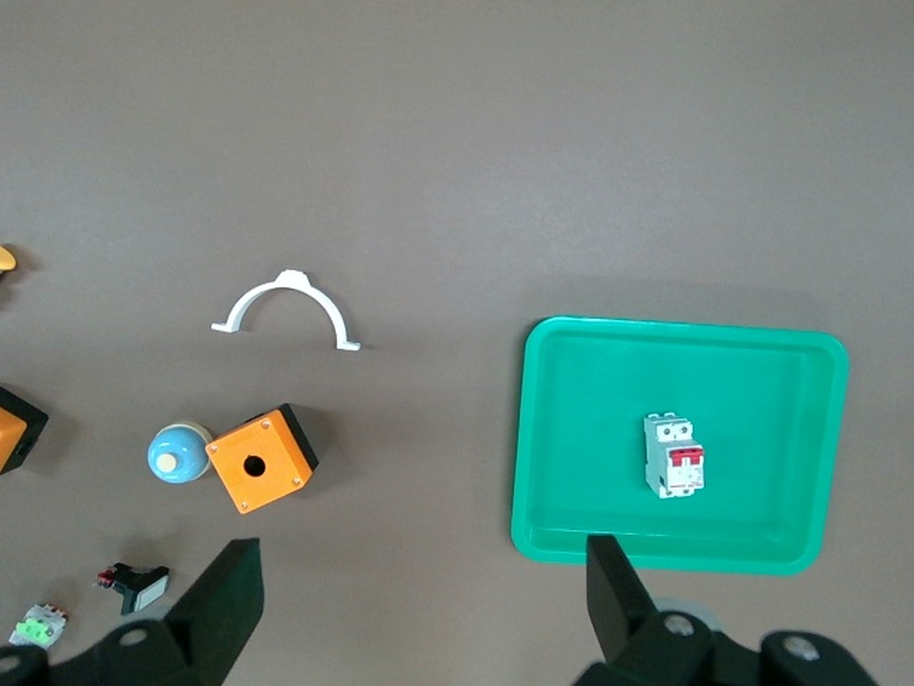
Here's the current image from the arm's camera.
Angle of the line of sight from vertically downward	8°
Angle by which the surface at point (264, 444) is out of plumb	87°
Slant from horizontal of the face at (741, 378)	1°
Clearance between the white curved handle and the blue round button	4.0 inches
